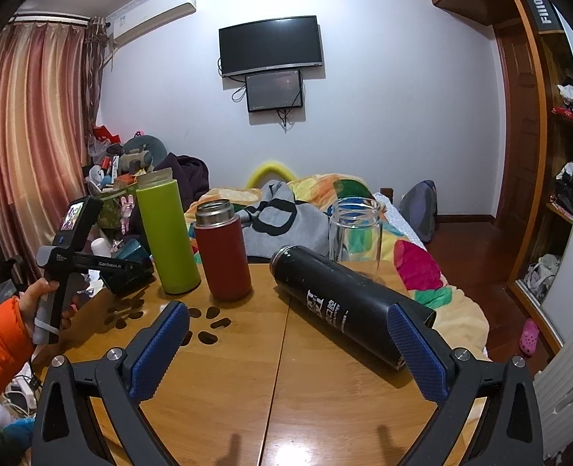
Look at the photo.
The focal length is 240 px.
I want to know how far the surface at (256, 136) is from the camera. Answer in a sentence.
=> It's roughly 1.69 m from the lens.
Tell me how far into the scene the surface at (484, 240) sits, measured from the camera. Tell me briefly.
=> Somewhere near 1.52 m.
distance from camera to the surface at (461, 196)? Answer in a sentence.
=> It's about 1.70 m away.
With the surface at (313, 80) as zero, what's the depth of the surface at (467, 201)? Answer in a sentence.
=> Depth difference is 0.25 m.
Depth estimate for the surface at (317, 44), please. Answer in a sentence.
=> It's 1.28 m away.
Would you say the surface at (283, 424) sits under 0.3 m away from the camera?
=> Yep.
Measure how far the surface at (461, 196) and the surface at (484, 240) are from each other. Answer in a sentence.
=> They're about 0.46 m apart.
